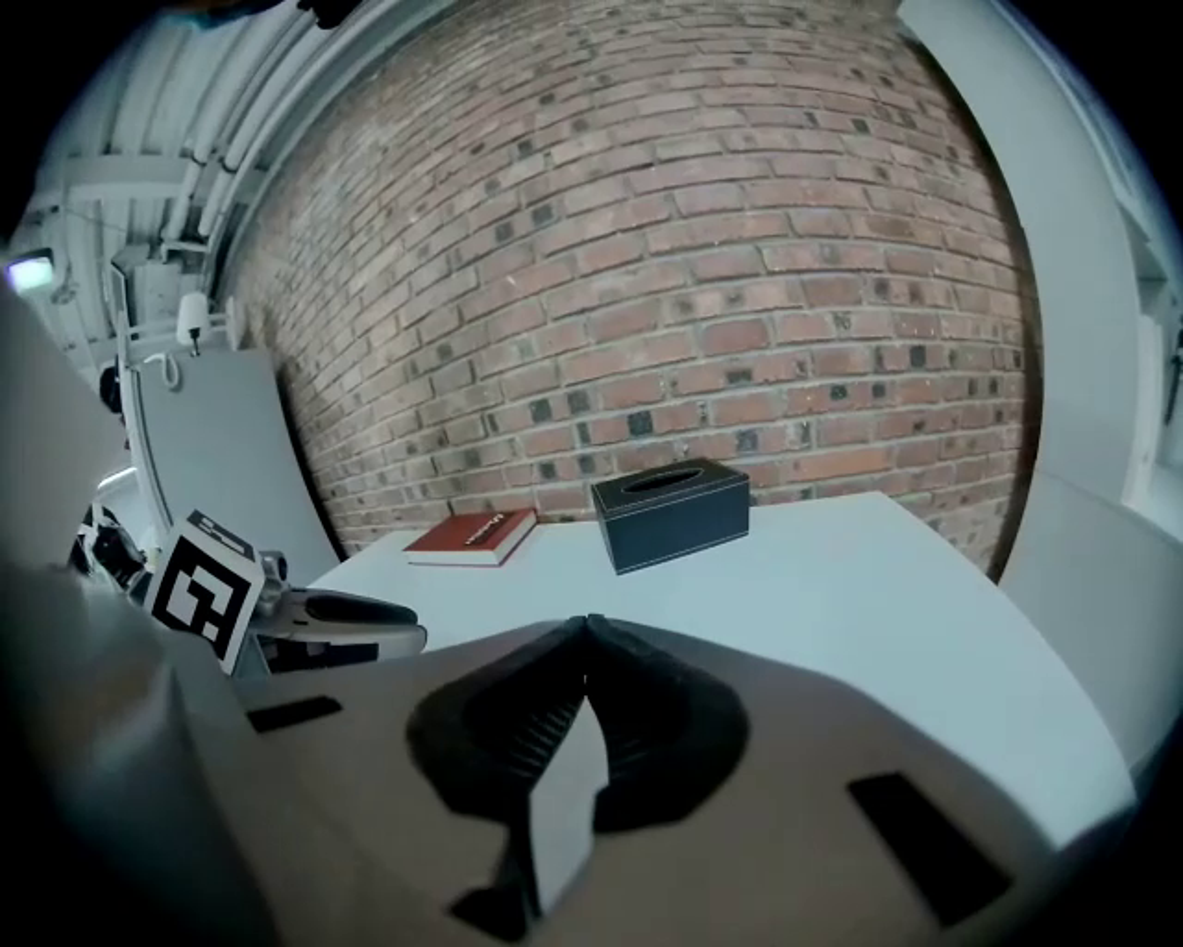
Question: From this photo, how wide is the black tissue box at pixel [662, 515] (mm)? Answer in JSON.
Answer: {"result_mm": 126}

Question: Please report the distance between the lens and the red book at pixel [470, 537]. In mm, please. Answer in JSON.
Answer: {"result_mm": 488}

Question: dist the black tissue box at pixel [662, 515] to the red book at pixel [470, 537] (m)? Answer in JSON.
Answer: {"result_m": 0.355}

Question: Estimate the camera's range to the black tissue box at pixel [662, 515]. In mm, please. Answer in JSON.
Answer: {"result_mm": 333}

